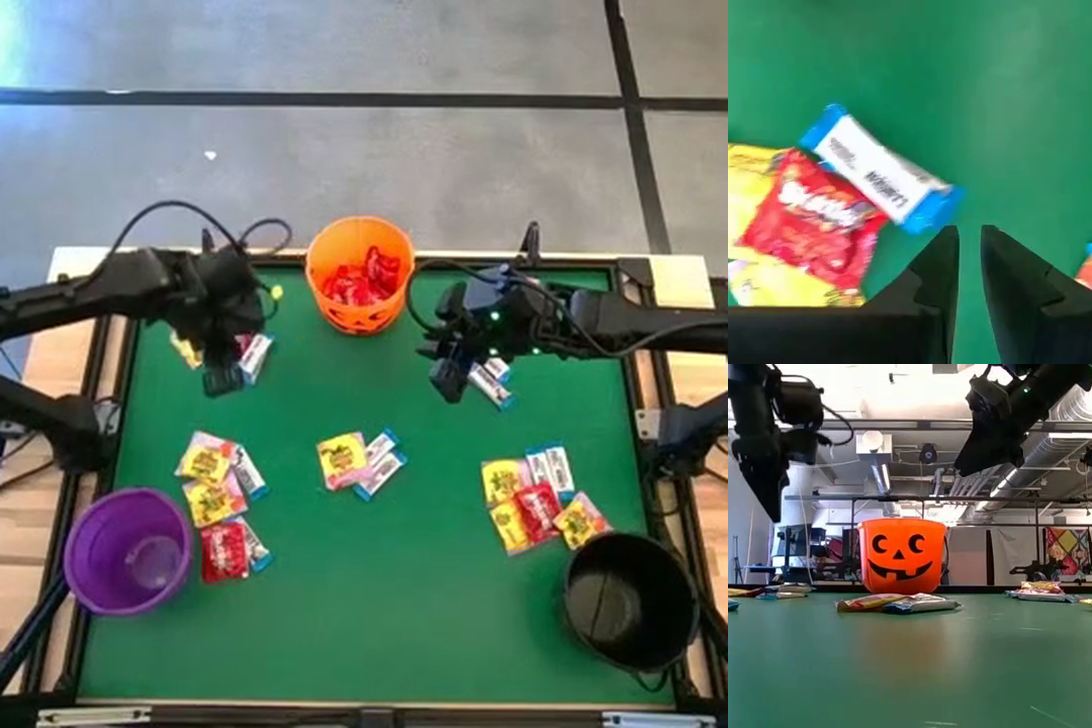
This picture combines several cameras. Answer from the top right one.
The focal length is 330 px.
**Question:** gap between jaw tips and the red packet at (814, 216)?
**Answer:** 140 millimetres

